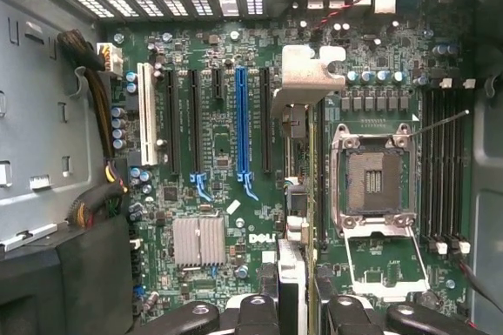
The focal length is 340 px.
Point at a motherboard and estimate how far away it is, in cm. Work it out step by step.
Position in the image: (222, 170)
Opposite edges: (127, 159), (470, 152)
Size in pixels = √((470 − 127)² + (159 − 152)²) = 343 px
True size ≈ 30.8 cm
Distance = focal length × true size / size in pixels = 340 × 30.8 / 343 = 30.5 cm
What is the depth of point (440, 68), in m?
0.303
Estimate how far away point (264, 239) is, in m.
0.310
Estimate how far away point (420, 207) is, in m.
0.312
